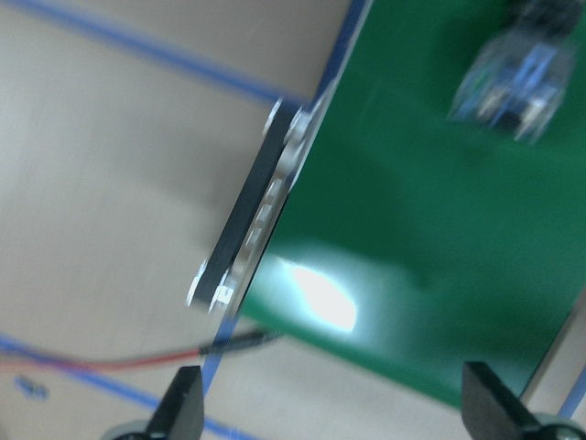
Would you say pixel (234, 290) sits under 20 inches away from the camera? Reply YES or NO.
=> YES
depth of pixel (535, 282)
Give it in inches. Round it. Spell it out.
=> eight inches
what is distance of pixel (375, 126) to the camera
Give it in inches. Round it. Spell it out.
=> eight inches
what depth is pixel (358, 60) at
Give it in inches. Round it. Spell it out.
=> eight inches
